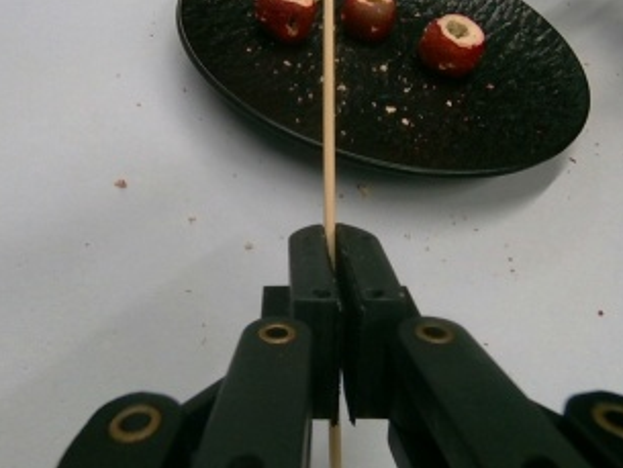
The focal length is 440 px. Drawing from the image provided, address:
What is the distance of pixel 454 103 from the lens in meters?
0.221

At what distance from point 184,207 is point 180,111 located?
5.6cm

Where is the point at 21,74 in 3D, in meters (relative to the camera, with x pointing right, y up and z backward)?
(-0.133, 0.073, -0.194)

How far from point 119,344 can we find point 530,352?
0.448 feet

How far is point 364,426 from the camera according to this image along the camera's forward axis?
0.408 ft

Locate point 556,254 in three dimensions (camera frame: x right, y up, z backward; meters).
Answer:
(0.100, -0.008, -0.187)

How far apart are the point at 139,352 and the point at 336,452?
0.230ft

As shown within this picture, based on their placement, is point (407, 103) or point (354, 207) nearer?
point (354, 207)

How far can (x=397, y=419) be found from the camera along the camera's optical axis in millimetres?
76

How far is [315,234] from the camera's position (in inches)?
4.01

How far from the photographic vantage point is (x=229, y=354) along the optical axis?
0.137 meters

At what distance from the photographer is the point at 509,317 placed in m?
0.164

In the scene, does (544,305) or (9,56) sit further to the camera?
(9,56)

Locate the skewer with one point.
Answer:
(327,115)

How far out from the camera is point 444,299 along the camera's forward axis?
16.4 centimetres

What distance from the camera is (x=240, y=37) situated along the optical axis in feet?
0.703

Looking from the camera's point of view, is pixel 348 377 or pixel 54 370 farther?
pixel 54 370

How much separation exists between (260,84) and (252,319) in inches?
4.11
